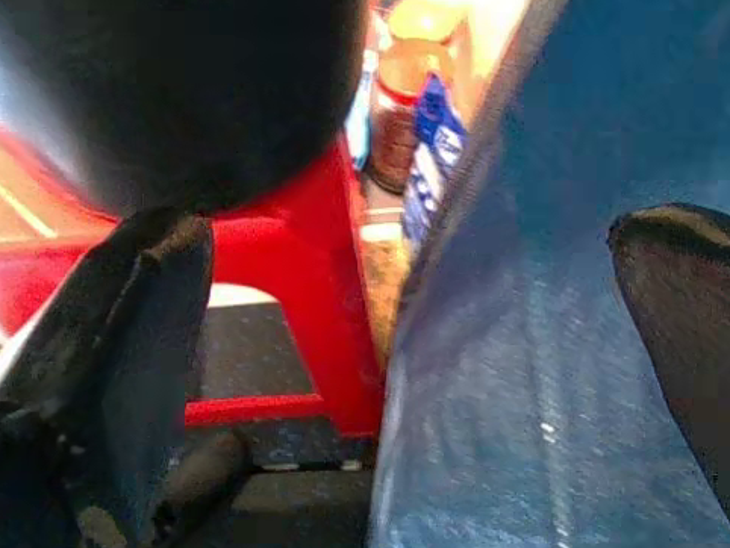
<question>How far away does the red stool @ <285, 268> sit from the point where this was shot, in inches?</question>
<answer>Approximately 15.5 in.</answer>
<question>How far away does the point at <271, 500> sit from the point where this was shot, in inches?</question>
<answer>Approximately 27.6 in.</answer>
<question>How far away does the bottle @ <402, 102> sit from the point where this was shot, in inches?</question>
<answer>Approximately 32.0 in.</answer>
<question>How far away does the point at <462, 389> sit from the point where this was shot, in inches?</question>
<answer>Approximately 12.4 in.</answer>
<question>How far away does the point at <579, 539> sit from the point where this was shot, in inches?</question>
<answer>Approximately 8.4 in.</answer>
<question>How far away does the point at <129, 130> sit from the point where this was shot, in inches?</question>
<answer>Approximately 10.4 in.</answer>
